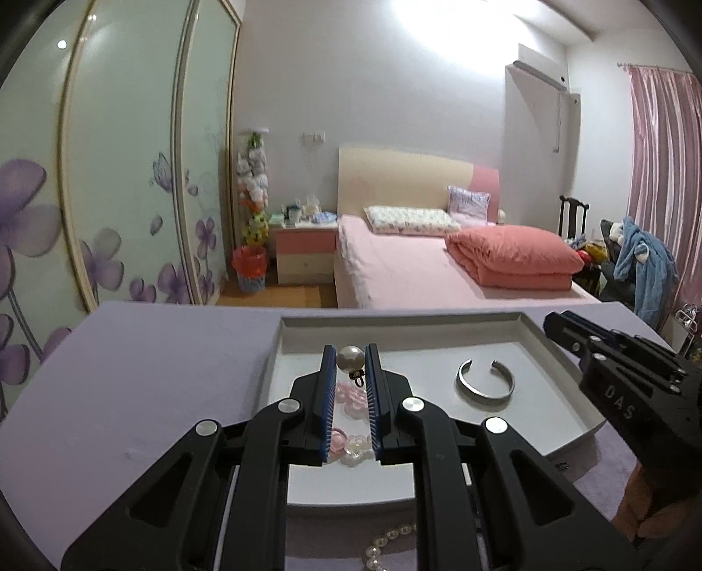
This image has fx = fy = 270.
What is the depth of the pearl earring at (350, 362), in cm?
13.1
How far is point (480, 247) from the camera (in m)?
1.19
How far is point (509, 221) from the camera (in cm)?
230.3
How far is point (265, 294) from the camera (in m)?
1.87
